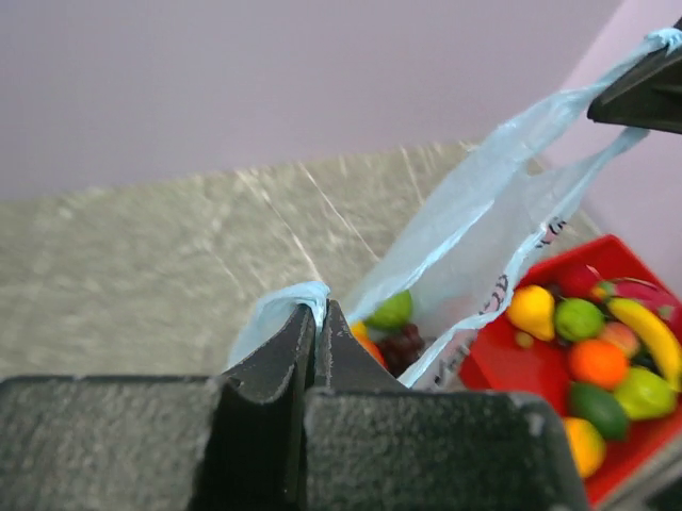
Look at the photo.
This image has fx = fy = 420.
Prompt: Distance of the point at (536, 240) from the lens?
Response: 0.292 meters.

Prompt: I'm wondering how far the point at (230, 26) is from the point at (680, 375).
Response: 0.831 meters.

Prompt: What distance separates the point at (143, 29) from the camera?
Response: 0.519 meters.

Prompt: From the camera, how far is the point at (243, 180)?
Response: 0.747 meters.

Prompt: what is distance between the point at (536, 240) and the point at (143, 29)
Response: 0.526 meters.

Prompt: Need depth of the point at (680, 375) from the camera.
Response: 0.628 meters.

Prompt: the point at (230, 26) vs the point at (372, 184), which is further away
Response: The point at (372, 184).

